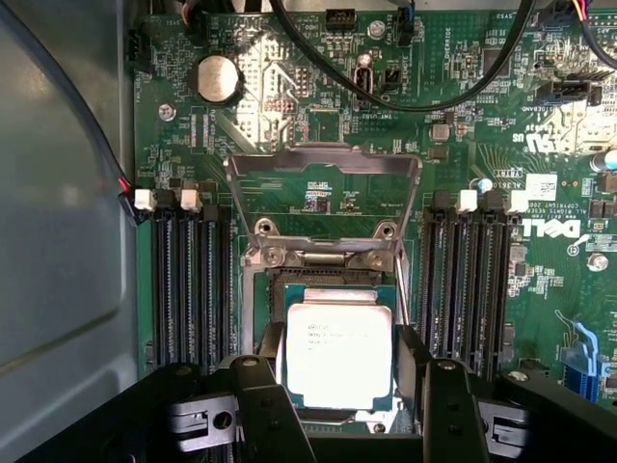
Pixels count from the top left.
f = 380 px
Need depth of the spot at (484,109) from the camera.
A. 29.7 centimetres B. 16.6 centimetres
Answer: B. 16.6 centimetres
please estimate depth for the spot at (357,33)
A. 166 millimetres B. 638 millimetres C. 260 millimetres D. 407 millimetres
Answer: A. 166 millimetres
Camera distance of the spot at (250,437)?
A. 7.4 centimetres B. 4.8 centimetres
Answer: A. 7.4 centimetres
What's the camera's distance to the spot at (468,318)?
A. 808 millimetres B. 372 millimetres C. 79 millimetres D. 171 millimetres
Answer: D. 171 millimetres
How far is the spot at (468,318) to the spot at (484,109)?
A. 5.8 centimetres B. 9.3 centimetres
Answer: B. 9.3 centimetres
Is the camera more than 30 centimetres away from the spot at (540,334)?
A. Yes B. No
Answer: B. No
